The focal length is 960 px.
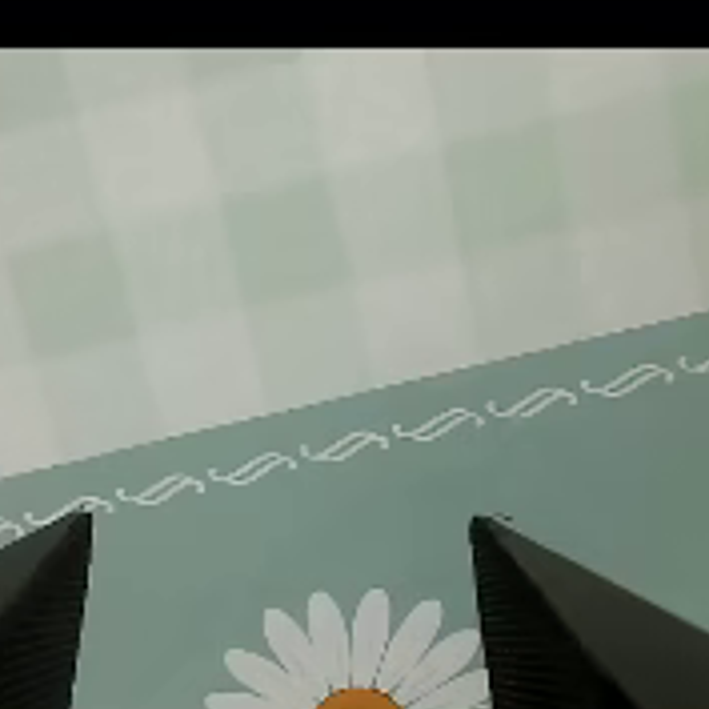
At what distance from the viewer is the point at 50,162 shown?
332 millimetres

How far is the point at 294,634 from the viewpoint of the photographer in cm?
36.4

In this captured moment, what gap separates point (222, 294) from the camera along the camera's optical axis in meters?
0.34

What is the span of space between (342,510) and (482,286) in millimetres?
97

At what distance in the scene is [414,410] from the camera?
1.161 ft

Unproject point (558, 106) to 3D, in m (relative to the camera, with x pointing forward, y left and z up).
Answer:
(0.340, -0.070, 0.085)

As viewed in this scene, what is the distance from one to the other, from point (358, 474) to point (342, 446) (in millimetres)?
12

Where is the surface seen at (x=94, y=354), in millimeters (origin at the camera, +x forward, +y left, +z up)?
(344, 94, 0)

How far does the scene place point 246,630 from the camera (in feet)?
1.19

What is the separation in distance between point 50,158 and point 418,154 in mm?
128

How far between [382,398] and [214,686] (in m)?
0.13

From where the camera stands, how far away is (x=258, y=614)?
0.36m

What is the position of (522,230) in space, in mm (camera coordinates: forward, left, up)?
(346, -59, 44)

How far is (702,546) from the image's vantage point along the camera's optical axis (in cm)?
36.8

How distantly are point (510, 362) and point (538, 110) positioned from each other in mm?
88

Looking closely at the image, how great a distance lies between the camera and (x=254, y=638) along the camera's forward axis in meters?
0.36

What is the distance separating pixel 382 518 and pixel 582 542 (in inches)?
3.00

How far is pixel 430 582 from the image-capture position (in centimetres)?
36.4
